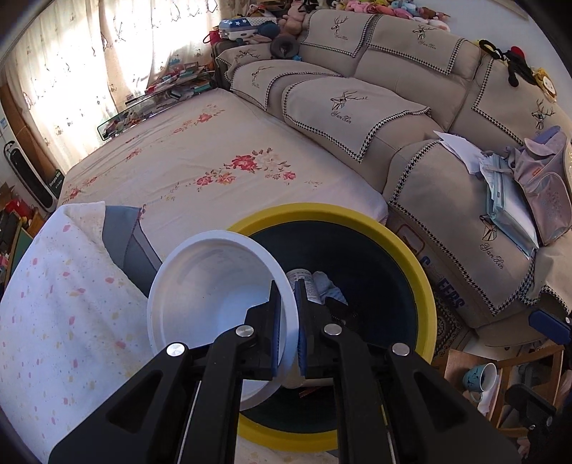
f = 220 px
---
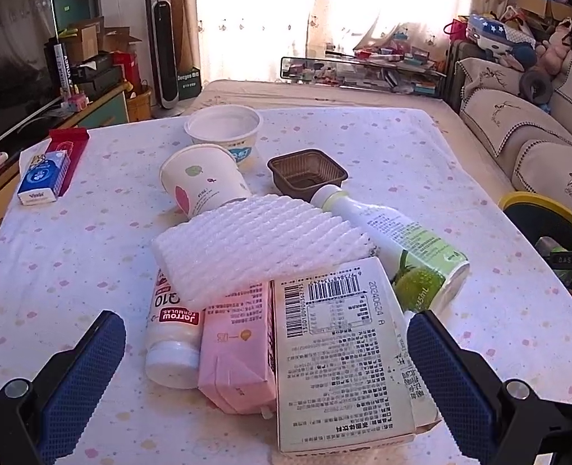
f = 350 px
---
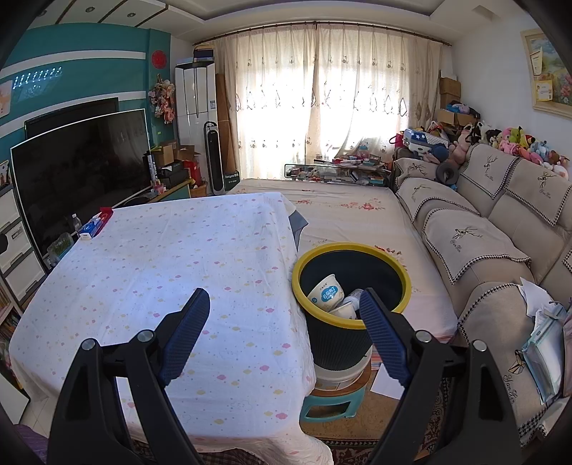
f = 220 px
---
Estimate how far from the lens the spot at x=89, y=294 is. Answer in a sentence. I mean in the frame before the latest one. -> The camera sees the spot at x=89, y=294 at a depth of 0.252 meters.
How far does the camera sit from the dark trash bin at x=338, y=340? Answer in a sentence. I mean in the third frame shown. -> The depth of the dark trash bin at x=338, y=340 is 0.354 meters.
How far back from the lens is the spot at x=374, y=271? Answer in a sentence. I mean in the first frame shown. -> The picture puts the spot at x=374, y=271 at a depth of 0.226 meters.
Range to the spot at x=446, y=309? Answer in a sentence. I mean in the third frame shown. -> Relative to the camera, the spot at x=446, y=309 sits at a depth of 0.788 meters.
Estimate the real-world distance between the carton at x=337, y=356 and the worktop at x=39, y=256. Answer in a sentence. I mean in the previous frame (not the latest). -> In the real scene, the carton at x=337, y=356 and the worktop at x=39, y=256 are separated by 0.289 meters, point to point.
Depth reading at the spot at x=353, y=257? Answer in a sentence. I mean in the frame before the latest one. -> Relative to the camera, the spot at x=353, y=257 sits at a depth of 0.231 meters.
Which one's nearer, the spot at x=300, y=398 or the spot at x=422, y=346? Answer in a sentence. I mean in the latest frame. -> Between the spot at x=300, y=398 and the spot at x=422, y=346, the lens is nearest to the spot at x=422, y=346.
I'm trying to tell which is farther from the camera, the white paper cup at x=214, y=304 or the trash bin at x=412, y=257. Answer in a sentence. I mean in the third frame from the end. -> Of the white paper cup at x=214, y=304 and the trash bin at x=412, y=257, the more remote from the camera is the trash bin.
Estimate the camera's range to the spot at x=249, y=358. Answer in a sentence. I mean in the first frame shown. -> The z-distance from the camera to the spot at x=249, y=358 is 0.066 meters.
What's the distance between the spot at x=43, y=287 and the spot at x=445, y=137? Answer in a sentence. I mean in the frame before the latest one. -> The Euclidean distance from the spot at x=43, y=287 to the spot at x=445, y=137 measures 1.975 meters.
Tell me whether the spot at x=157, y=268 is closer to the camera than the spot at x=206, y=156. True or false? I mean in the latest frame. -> True.
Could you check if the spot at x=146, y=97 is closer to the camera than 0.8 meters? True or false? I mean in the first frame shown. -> False.
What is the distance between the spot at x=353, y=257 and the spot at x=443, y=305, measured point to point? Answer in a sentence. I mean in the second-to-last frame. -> Going straight from the spot at x=353, y=257 to the spot at x=443, y=305 covers 0.079 meters.
